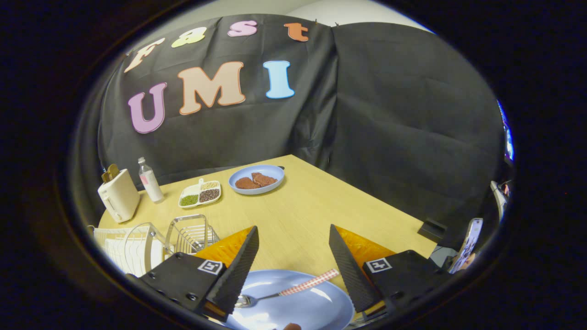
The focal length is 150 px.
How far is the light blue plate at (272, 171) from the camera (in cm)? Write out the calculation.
Actual span ≈ 21.9 cm
Edges: (229, 185), (284, 174)
Span in pixels = √((284 − 229)² + (185 − 174)²) = 56 px
Distance from the camera = focal length × actual span / span in pixels = 150 × 21.9 / 56 = 58.7 cm
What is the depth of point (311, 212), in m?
0.394
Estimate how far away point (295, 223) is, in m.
0.355
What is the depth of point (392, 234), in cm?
25.7
